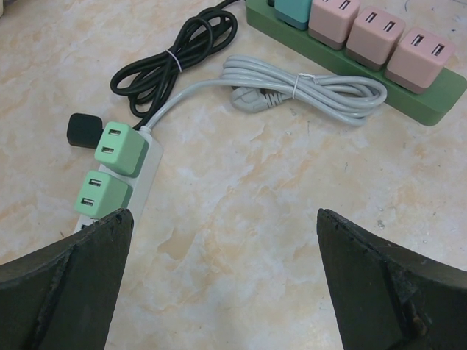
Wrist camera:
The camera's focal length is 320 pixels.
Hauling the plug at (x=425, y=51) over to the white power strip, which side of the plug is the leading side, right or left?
Left.
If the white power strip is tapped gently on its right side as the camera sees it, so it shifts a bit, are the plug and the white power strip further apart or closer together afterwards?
Further apart.
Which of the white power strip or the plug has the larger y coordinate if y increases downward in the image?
The white power strip.
